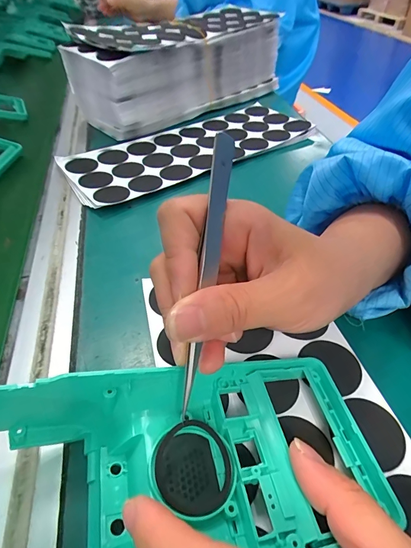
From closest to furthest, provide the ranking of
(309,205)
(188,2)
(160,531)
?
(160,531)
(309,205)
(188,2)

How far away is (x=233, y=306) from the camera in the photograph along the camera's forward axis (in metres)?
0.135

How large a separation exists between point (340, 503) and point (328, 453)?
0.043 metres

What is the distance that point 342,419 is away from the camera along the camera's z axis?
6.61 inches

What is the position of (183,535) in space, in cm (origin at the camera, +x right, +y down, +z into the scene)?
(-0.7, 7.9, 10.3)

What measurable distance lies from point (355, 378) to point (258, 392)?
0.060m

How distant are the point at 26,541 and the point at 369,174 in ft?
0.835

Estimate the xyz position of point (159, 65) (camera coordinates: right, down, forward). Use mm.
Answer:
(-56, -250, 409)

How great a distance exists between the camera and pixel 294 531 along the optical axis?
0.129m

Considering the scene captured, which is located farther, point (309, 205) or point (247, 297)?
point (309, 205)

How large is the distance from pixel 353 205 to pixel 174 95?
31.8 centimetres

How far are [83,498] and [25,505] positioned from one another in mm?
27

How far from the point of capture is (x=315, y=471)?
132 millimetres

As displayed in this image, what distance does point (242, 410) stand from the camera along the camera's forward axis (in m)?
0.179

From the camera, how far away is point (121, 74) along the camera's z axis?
1.249 feet

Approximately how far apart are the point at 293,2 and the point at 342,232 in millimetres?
785

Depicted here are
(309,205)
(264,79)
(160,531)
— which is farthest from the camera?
(264,79)

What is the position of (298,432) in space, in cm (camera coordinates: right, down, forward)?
(4.7, 7.9, 17.1)

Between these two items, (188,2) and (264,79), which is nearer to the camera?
(264,79)

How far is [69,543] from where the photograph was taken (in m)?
0.146

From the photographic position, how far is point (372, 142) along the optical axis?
26.3 cm

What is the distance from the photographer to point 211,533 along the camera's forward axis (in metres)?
0.135

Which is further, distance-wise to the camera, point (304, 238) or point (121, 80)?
point (121, 80)
